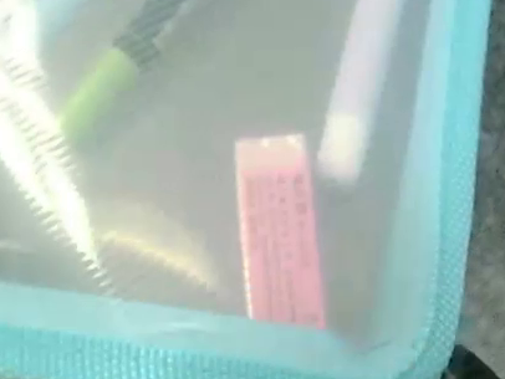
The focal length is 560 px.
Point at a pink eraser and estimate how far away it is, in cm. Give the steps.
Position in the image: (281, 226)
Edges: (240, 237), (314, 229)
Size in pixels = √((314 − 240)² + (237 − 229)²) = 74 px
True size ≈ 2.3 cm
Depth = focal length × true size / size in pixels = 560 × 2.3 / 74 = 17.4 cm
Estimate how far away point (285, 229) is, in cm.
17.5
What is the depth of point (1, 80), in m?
0.180
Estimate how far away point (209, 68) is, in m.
0.180
